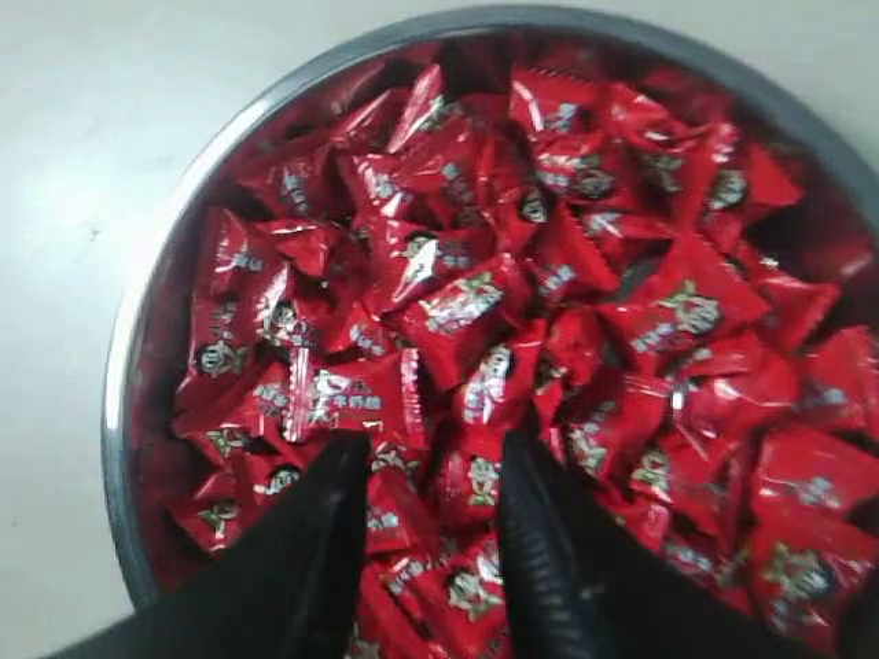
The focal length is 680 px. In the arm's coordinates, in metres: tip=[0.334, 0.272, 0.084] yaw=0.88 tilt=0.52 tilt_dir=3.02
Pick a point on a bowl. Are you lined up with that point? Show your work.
Bowl: pixel (826, 239)
Spot straight below the gripper: (512, 429)
Error right in the image ≈ 0.083 m
Error up in the image ≈ 0.054 m
Image right, in the arm's axes = (cos(yaw), sin(yaw)) = (cos(0.88), sin(0.88)) = (0.637, 0.771)
Image up, in the arm's axes = (-sin(yaw), cos(yaw)) = (-0.771, 0.637)
Move = error right × image right + error up × image up = 0.083 × (0.637, 0.771) + 0.054 × (-0.771, 0.637) = (0.011, 0.098) m
Goal = tip + move = (0.334, 0.272) + (0.011, 0.098) = (0.345, 0.370) m
Distance to move = √(0.011² + 0.098²) = 0.099 m
Lined up (within 0.02 m)? 0.099 ≥ 0.02, so no
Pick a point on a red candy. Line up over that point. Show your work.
Red candy: pixel (694, 301)
Spot straight below the gripper: (512, 429)
Error right in the image ≈ 0.050 m
Error up in the image ≈ 0.038 m
Image right, in the arm's axes = (cos(yaw), sin(yaw)) = (cos(0.88), sin(0.88)) = (0.637, 0.771)
Image up, in the arm's axes = (-sin(yaw), cos(yaw)) = (-0.771, 0.637)
Move = error right × image right + error up × image up = 0.050 × (0.637, 0.771) + 0.038 × (-0.771, 0.637) = (0.003, 0.063) m
Goal = tip + move = (0.334, 0.272) + (0.003, 0.063) = (0.337, 0.335) m
Distance to move = √(0.003² + 0.063²) = 0.063 m
Lined up already (within 0.02 m)? 0.063 ≥ 0.02, so no
